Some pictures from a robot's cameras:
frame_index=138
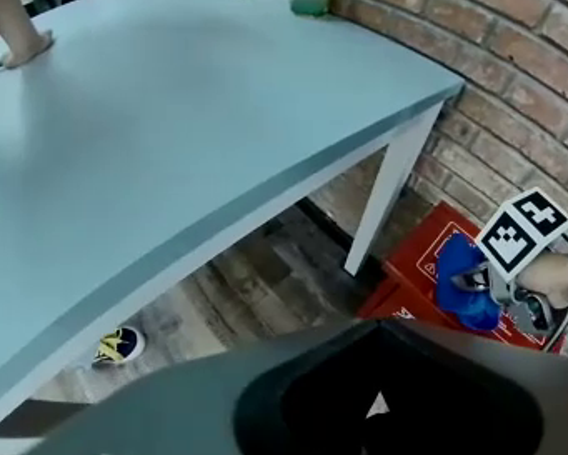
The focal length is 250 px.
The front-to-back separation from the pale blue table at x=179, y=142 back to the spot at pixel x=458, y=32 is 5.3 centimeters.
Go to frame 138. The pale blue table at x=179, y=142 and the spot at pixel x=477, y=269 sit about 35.6 centimeters from each other.
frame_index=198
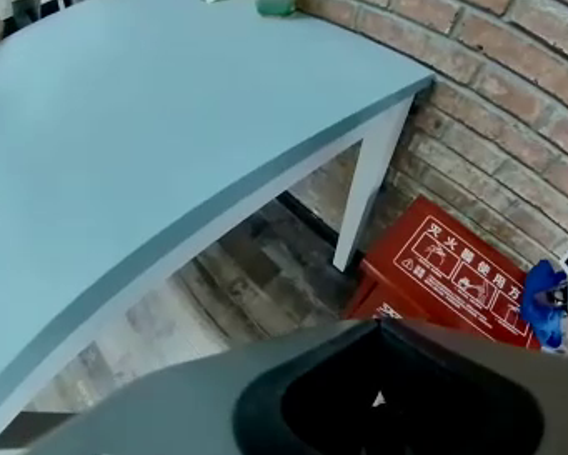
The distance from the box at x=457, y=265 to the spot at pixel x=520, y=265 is 19.8 centimeters.
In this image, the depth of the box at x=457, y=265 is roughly 36.2 centimeters.
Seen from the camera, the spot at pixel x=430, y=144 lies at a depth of 39.7 centimeters.
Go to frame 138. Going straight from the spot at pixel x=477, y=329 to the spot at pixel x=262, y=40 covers 53.9 centimeters.
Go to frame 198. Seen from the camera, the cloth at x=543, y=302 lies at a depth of 25.6 centimeters.
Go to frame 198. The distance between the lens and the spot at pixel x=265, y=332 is 85.9 centimeters.
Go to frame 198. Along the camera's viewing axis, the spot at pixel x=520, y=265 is 37.6 centimeters out.
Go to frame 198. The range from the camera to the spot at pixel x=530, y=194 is 28.3 centimeters.
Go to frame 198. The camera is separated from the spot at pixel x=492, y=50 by 21.5 centimeters.
